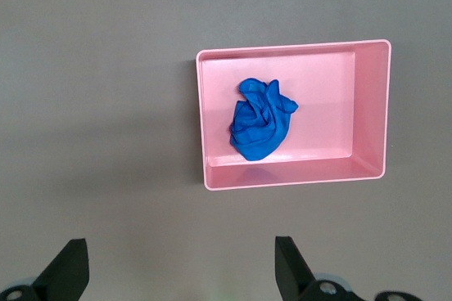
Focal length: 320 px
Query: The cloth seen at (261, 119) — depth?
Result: around 0.598 metres
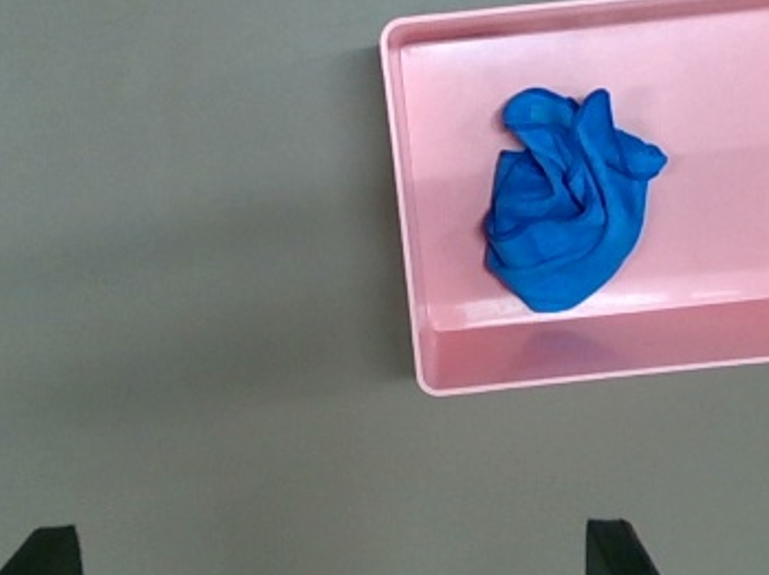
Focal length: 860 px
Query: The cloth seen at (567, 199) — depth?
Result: around 0.595 metres
